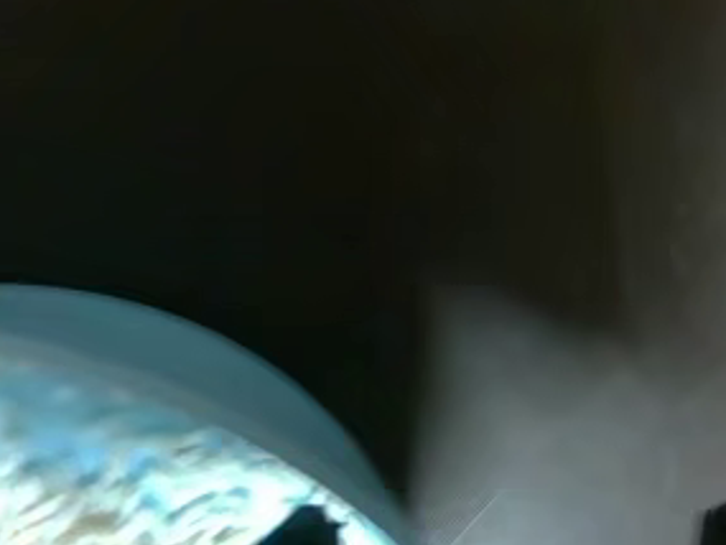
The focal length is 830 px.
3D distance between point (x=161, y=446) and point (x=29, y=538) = 2 cm
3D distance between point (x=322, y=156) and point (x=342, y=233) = 1 cm
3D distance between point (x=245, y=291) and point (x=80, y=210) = 2 cm
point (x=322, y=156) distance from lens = 11 cm
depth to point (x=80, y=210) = 11 cm
